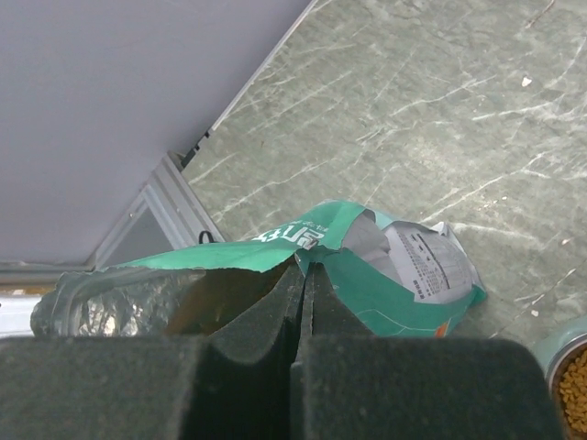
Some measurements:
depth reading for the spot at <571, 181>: 39.8 cm.
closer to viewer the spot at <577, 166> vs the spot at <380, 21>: The spot at <577, 166>.
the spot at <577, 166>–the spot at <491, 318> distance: 18.7 cm.
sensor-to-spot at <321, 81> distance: 57.6 cm.
